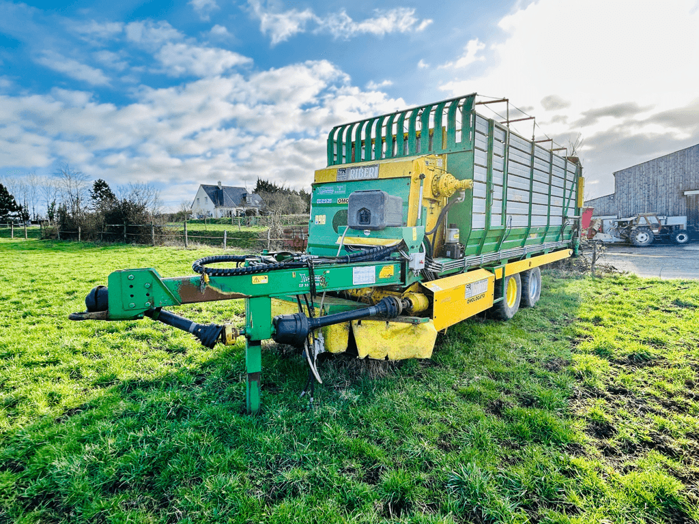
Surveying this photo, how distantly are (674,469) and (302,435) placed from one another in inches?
108

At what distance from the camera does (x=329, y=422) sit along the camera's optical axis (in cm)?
305

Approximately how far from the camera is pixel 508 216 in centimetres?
579

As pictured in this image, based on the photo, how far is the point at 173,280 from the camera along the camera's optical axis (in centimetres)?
279

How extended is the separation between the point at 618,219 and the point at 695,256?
10.2 metres

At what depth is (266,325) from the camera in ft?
9.78

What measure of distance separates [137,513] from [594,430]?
11.5 ft

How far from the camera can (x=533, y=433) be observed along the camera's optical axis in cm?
298

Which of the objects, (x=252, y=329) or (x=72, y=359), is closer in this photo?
(x=252, y=329)

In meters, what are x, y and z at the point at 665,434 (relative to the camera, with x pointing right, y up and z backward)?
(2.65, -1.45, -3.03)

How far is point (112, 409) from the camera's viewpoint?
3223 millimetres

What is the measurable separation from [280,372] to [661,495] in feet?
10.5

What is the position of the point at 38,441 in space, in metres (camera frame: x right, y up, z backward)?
(-2.38, -1.38, -2.76)

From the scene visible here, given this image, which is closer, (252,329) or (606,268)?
(252,329)

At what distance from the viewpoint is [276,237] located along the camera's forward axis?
1642 centimetres

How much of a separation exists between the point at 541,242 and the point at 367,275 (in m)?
6.07

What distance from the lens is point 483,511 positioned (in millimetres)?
2215

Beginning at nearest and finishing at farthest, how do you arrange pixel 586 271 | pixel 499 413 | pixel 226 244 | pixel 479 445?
pixel 479 445 < pixel 499 413 < pixel 586 271 < pixel 226 244

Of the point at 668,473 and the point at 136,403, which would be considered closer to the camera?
the point at 668,473

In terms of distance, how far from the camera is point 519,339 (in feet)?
17.1

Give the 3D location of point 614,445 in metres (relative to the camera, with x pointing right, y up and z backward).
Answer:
(2.12, -1.47, -2.88)

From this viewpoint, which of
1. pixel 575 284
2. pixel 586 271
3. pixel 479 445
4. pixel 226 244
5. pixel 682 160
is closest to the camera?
pixel 479 445

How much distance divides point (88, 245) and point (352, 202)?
2088cm
